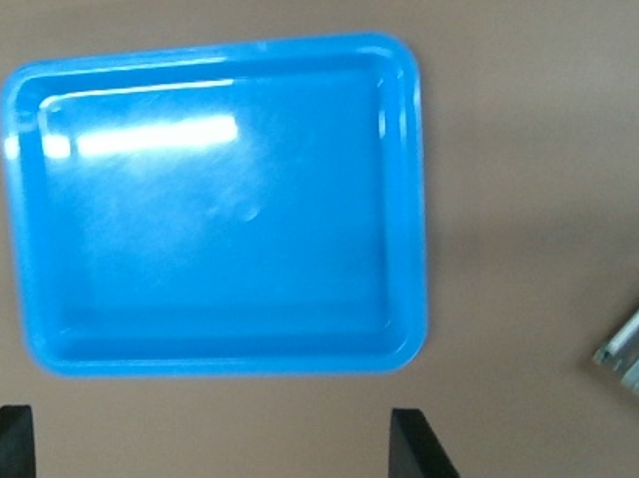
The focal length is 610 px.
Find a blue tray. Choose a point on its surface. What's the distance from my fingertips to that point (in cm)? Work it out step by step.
Where the fingertips would meet: at (211, 442), depth ~ 16.4 cm
Blue tray: at (214, 207), depth ~ 50.6 cm
Forward = object depth - fingertip depth = 50.6 - 16.4 = 34.2 cm
Right of the fingertips ~ -1.9 cm
Down from the fingertips ~ -6.7 cm
Distance = sqrt(forward**2 + right**2 + down**2) = sqrt(34.2**2 + (-1.9)**2 + (-6.7)**2) = 34.9 cm
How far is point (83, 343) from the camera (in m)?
0.530
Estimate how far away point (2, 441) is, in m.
0.132
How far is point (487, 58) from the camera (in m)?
0.468
